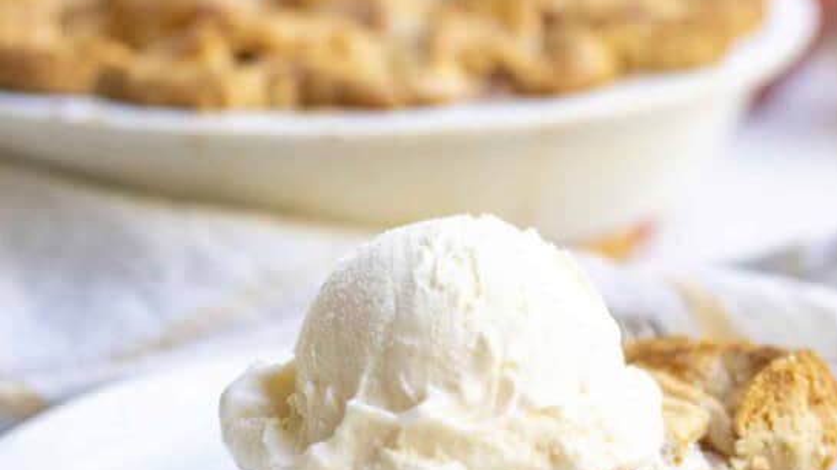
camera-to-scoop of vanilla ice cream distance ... 34.7 centimeters
